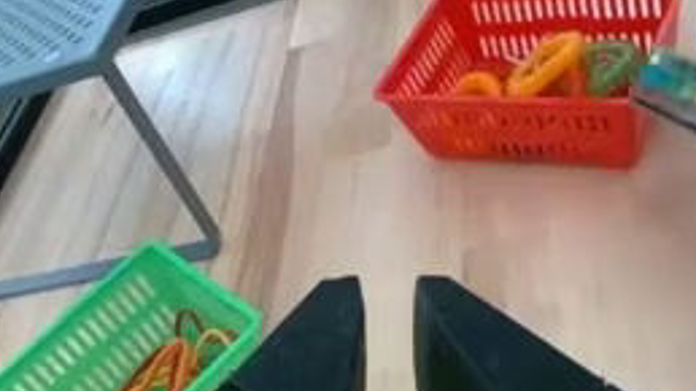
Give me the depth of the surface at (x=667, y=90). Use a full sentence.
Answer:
The surface at (x=667, y=90) appears at a camera distance of 16 in.
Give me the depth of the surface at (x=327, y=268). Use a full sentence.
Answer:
The surface at (x=327, y=268) appears at a camera distance of 20 in.
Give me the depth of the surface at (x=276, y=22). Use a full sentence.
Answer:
The surface at (x=276, y=22) appears at a camera distance of 29 in.
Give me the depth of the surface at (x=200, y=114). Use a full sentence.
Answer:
The surface at (x=200, y=114) appears at a camera distance of 27 in.
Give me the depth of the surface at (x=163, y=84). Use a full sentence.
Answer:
The surface at (x=163, y=84) appears at a camera distance of 29 in.
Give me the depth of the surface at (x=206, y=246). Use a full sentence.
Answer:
The surface at (x=206, y=246) appears at a camera distance of 22 in.
